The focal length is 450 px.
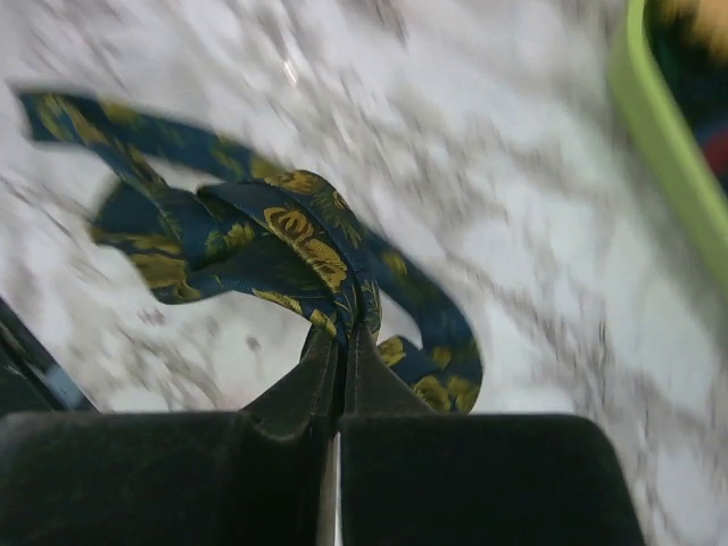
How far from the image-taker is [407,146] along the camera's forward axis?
346mm

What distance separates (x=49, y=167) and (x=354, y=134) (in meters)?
0.253

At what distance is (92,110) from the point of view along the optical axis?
0.347 metres

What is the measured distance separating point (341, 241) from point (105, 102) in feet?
1.047

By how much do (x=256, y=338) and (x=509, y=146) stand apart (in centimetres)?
25.0

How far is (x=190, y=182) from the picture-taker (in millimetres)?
352

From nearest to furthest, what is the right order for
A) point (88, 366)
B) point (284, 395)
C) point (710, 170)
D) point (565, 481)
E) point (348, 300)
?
1. point (565, 481)
2. point (284, 395)
3. point (348, 300)
4. point (710, 170)
5. point (88, 366)

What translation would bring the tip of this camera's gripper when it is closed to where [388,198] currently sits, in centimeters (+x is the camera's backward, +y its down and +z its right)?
(-20.0, -7.9, 2.3)

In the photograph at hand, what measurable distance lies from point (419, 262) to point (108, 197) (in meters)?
0.255

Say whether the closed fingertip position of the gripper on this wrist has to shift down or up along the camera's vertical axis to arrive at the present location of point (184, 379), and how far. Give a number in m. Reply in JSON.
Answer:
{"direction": "down", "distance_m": 0.066}

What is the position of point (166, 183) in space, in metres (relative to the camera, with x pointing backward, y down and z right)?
(-0.354, -0.073, -0.160)

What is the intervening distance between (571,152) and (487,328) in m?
0.149

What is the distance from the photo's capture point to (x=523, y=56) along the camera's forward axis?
1.104ft

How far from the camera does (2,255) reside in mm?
371

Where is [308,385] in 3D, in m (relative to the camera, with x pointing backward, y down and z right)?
(-0.093, 0.023, -0.012)

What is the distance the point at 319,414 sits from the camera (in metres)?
0.077

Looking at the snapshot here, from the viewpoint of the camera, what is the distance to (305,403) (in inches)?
3.28

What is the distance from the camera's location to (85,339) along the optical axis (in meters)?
0.371

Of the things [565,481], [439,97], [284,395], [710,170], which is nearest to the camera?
[565,481]

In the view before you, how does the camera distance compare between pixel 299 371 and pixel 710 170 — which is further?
pixel 710 170

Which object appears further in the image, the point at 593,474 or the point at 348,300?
the point at 348,300

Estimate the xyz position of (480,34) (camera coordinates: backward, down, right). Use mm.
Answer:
(-337, -183, 86)

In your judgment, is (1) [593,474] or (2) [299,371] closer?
(1) [593,474]

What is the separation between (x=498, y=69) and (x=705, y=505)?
0.377 meters

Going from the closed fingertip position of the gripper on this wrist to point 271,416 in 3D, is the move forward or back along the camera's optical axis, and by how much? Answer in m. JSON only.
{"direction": "back", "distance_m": 0.074}

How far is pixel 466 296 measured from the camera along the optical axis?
35.0 centimetres

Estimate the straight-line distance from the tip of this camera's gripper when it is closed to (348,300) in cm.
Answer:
2.0
